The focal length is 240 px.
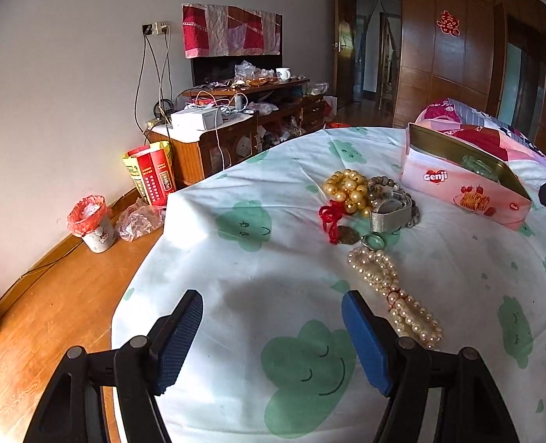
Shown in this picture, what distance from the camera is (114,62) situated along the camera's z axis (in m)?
0.836

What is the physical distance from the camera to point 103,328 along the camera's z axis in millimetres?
689

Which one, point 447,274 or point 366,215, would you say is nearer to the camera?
point 447,274

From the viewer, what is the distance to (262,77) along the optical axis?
1.303 meters

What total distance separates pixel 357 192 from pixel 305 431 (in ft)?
0.597

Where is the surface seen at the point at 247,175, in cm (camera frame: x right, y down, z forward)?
(-2.8, -5.0, 25.6)

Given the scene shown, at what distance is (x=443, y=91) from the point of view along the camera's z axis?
2052mm

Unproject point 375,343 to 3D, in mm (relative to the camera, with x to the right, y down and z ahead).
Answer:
(36, 42, 71)

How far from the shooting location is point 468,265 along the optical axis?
15.8 centimetres

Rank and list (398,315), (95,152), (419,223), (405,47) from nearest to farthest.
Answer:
(398,315), (419,223), (95,152), (405,47)

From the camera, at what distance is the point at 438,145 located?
32.5cm

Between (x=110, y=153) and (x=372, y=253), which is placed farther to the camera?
(x=110, y=153)

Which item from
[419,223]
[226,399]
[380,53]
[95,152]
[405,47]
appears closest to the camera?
[226,399]

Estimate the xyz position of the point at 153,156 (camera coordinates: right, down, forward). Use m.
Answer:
(-0.606, -0.335, 1.083)

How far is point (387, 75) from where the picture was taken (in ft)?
10.202

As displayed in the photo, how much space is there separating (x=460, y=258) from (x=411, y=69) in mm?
3183

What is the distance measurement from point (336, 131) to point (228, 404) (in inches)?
15.59

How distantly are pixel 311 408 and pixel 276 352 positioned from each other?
34 millimetres

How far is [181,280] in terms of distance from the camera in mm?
140

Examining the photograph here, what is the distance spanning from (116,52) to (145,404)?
144.1 centimetres

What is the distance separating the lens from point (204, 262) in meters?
0.148

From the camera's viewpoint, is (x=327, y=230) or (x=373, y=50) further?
(x=373, y=50)

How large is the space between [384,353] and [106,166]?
56.07 inches
